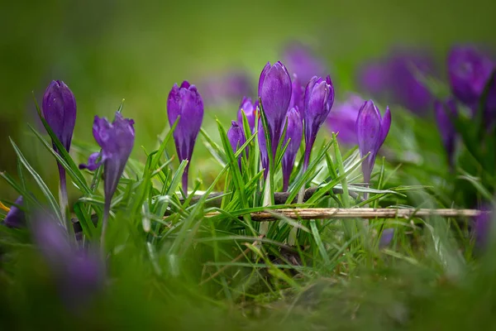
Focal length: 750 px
Could you work out the distance between the crocus bud at (x=187, y=122) and the dried stick at (x=356, y=213)? Tell me briefly.
approx 15.4 centimetres
Is the crocus bud at (x=187, y=122) out past 35 centimetres from the camera?
yep
The dried stick at (x=356, y=213) is less than 140 centimetres from camera, true?
yep
